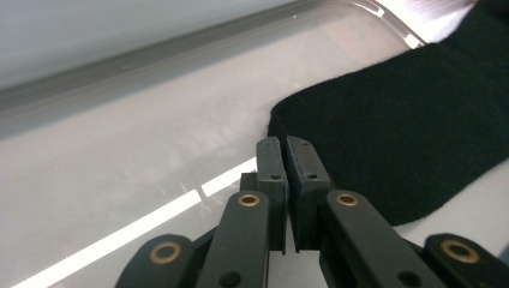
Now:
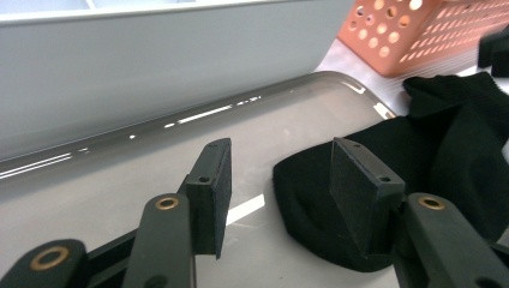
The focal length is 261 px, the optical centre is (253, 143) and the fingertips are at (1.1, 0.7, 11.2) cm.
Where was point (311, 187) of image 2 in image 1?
[313, 134]
